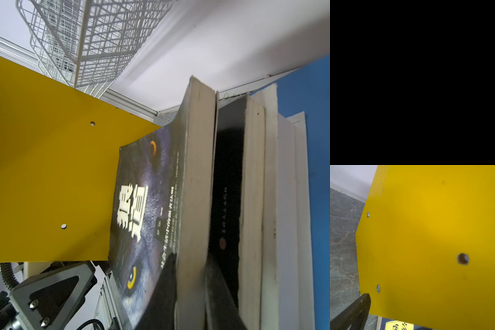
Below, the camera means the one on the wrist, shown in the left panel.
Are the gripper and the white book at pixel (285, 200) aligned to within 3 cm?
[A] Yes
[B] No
[B] No
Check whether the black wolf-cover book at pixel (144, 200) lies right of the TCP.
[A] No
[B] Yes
[A] No
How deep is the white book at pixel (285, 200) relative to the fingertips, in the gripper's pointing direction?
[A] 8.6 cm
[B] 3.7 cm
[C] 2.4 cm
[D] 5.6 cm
[B] 3.7 cm
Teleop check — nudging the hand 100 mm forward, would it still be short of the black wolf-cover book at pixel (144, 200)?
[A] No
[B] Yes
[A] No
